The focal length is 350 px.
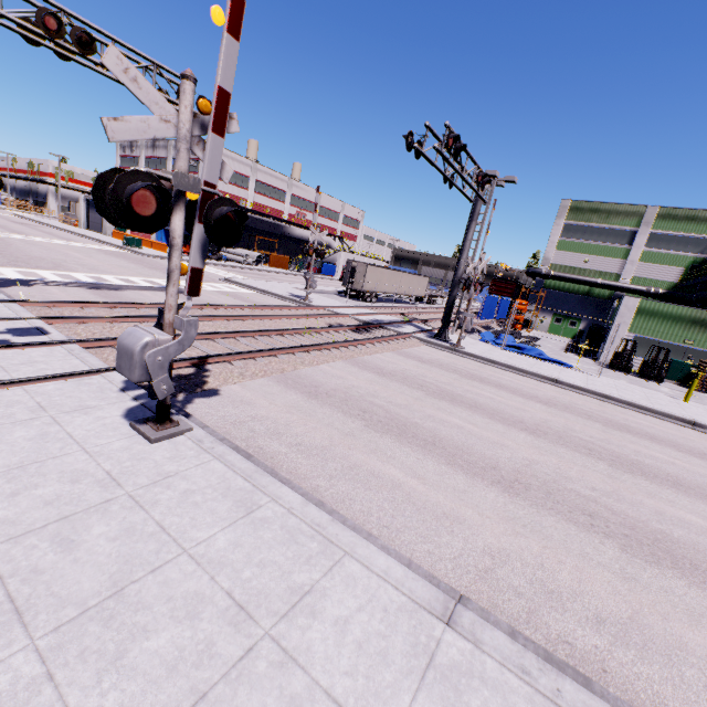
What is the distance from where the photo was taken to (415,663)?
315 cm

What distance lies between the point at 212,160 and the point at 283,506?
503 centimetres

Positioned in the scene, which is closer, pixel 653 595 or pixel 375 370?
pixel 653 595

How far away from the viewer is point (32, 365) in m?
7.18

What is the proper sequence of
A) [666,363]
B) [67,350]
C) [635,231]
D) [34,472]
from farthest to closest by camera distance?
[635,231], [666,363], [67,350], [34,472]

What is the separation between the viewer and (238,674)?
110 inches

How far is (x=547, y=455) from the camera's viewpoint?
868 centimetres

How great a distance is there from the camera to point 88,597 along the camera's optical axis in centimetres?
313

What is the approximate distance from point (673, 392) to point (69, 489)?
27.2 metres

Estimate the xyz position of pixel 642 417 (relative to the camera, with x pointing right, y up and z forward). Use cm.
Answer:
(1155, -254, 1413)

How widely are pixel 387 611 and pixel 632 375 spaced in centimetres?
2743

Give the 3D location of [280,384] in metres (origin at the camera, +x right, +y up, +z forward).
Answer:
(-1.99, -0.85, 9.58)

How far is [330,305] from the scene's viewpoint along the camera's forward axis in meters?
25.7

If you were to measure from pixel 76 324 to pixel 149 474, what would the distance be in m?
8.32

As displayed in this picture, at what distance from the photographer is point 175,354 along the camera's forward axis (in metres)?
5.27

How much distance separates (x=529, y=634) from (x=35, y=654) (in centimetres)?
462

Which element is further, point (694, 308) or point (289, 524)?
point (694, 308)

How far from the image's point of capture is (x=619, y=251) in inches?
1503

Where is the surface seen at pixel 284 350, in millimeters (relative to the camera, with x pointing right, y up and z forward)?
(-2335, 93, 11953)

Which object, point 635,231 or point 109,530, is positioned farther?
point 635,231

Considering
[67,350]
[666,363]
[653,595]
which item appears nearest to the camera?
[653,595]

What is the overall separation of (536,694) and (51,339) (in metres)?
11.1

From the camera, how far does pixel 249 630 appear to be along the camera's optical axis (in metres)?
3.13
